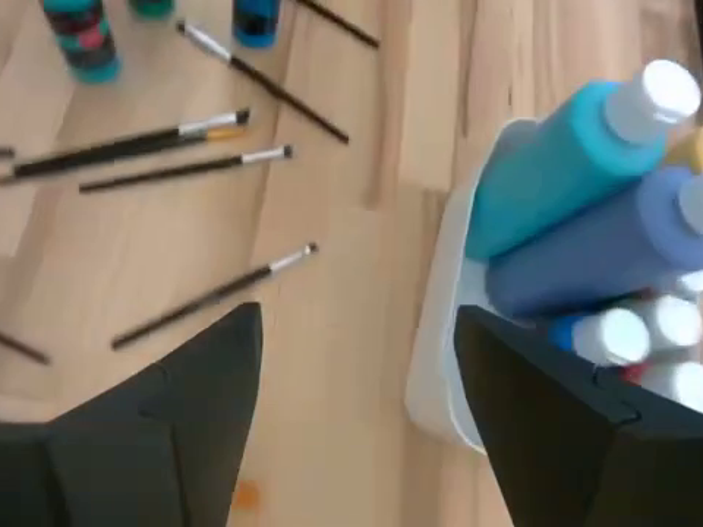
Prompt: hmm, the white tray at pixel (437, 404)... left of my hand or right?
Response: right

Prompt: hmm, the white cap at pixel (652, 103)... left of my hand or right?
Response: right

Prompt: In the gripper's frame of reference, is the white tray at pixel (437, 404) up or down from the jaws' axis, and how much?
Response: down 9.8 cm

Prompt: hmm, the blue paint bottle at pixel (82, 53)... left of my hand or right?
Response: left

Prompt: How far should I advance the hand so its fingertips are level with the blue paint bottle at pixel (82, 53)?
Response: approximately 22.6 cm

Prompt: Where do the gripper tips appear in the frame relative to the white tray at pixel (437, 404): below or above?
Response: above

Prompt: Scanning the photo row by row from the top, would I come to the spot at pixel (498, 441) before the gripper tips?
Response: no

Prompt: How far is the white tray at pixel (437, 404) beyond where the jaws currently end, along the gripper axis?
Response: approximately 10.9 cm

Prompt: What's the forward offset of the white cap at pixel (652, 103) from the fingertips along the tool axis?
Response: approximately 10.6 cm

